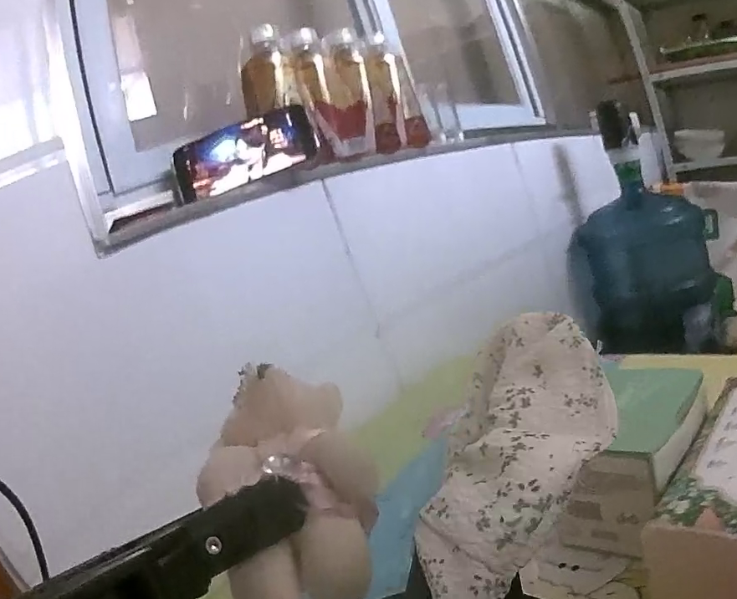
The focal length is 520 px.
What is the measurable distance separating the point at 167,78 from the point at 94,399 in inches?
14.78

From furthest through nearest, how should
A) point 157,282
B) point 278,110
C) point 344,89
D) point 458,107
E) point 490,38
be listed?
point 490,38 → point 458,107 → point 344,89 → point 278,110 → point 157,282

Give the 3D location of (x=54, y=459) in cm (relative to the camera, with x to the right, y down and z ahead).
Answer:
(-24.7, 10.2, 33.1)

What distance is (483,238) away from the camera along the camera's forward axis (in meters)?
0.759

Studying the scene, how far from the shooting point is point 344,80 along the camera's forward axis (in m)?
0.597

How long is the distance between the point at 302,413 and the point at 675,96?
217.0 cm

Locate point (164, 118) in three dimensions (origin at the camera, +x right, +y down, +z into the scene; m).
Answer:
(-0.234, -0.213, 0.530)

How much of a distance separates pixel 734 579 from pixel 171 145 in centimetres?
59.2

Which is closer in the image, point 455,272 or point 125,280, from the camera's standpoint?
point 125,280

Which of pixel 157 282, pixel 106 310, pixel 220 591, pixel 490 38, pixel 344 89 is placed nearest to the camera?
pixel 220 591

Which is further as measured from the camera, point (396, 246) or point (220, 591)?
point (396, 246)

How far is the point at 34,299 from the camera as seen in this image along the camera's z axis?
34.4 centimetres

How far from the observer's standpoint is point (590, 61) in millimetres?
1629

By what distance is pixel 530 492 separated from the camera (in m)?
0.087

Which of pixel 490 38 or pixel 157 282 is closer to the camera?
pixel 157 282

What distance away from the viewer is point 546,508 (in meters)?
0.085

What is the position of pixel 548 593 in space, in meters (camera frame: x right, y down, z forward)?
(0.084, 0.140, 0.208)

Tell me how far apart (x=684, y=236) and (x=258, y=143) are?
2.495 ft

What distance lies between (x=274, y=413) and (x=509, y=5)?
1266 mm

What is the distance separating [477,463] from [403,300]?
0.528m

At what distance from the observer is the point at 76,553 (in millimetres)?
322

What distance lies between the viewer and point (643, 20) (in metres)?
1.739

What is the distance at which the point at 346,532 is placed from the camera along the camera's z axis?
0.149 metres
